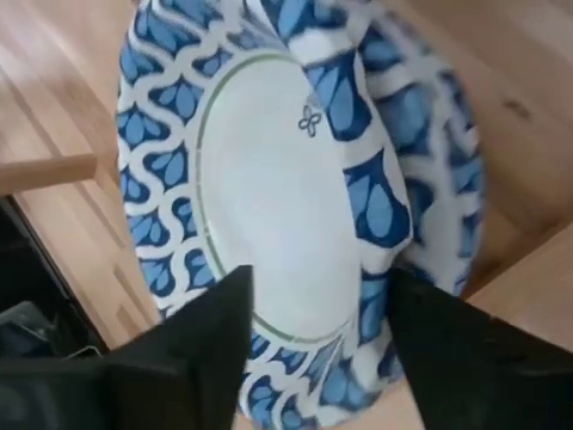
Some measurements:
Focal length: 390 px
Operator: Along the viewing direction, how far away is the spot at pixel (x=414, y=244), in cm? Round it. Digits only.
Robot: 10
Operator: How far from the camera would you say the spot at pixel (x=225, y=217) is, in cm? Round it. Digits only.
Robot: 19
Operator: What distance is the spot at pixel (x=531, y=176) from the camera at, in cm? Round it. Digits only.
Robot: 15
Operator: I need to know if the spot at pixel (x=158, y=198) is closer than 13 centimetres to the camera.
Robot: no
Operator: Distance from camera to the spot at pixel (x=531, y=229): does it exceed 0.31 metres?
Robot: no
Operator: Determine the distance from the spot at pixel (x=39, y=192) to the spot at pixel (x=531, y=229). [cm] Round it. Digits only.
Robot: 46
